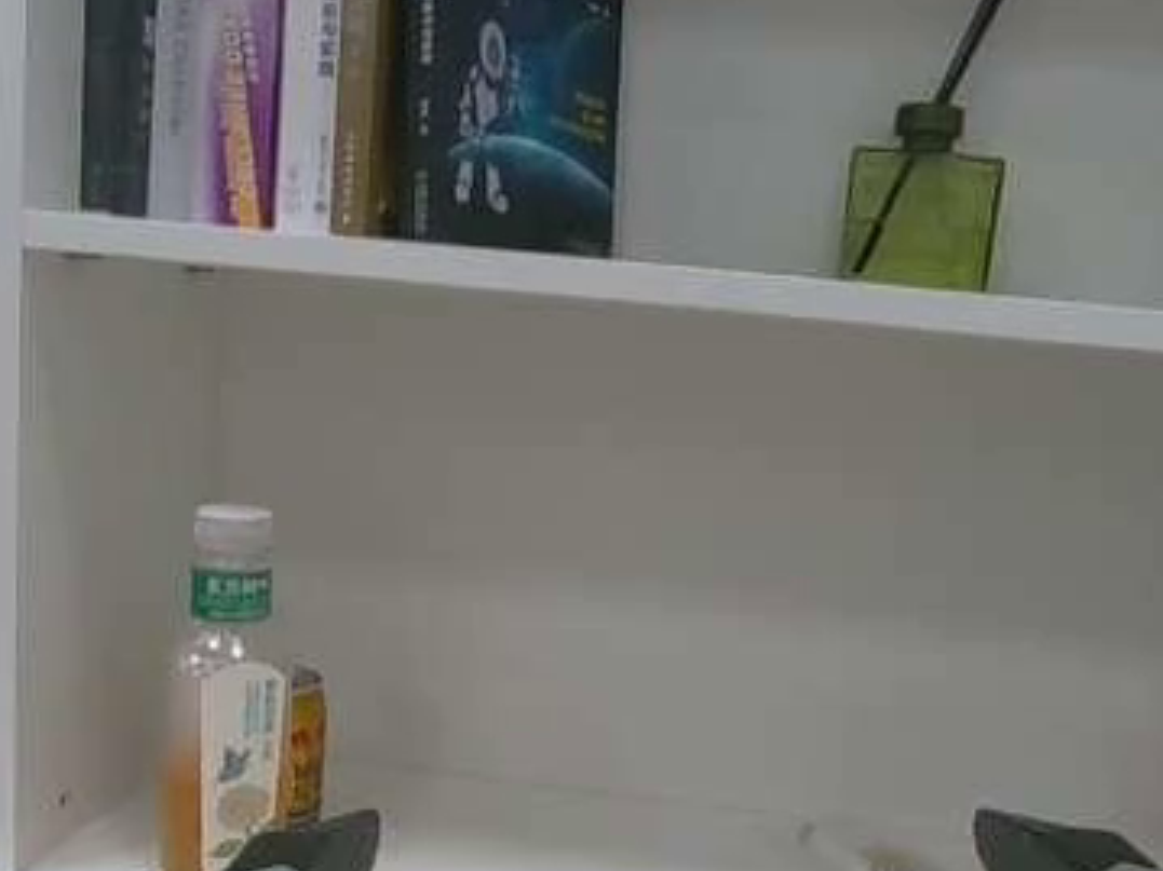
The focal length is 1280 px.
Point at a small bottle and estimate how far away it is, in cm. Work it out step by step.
Position in the image: (937, 234)
Edges: (851, 184), (998, 204)
Size in the image = √((998 - 851)² + (204 - 184)²) = 148 px
True size ≈ 8.4 cm
Depth = focal length · true size / size in the image = 1280 · 8.4 / 148 = 72.6 cm
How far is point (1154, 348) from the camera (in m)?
0.536
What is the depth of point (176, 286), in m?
0.728
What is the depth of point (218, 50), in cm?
63.3
